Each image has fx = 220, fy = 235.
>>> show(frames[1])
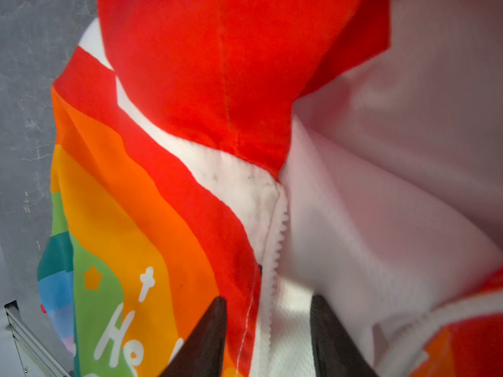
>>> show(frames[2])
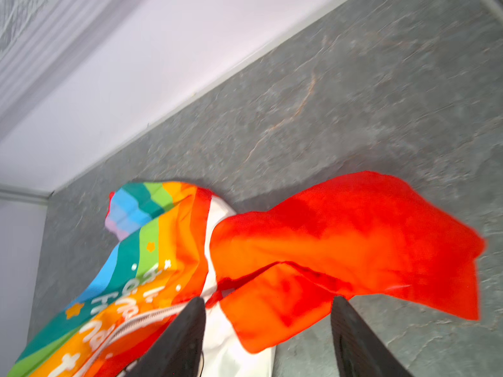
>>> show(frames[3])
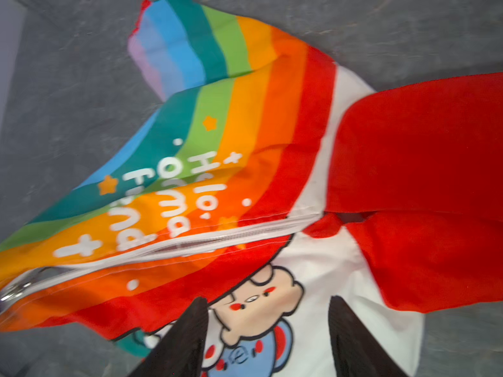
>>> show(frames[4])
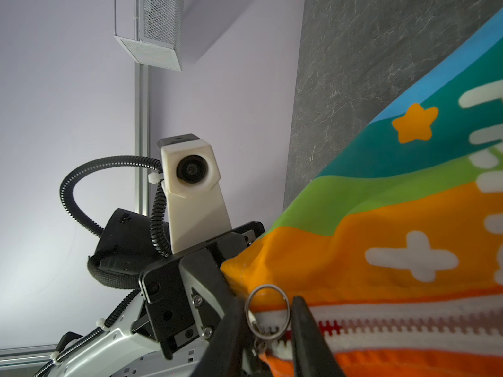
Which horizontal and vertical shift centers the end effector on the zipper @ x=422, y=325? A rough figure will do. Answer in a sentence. Relative to where the gripper currently aims, the zipper @ x=422, y=325 lies 7 cm to the right and 0 cm down.
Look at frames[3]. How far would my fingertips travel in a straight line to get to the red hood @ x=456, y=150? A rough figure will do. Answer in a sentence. The separation between the fingertips and the red hood @ x=456, y=150 measures 20 cm.
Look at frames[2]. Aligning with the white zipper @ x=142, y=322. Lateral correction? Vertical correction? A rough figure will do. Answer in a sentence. Aligning the claw with the white zipper @ x=142, y=322 in the tool frame takes 18 cm to the left and 21 cm down.
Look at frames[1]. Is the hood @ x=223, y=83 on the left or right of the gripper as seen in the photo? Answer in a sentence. To grasp the hood @ x=223, y=83, the jaws have to slide left.
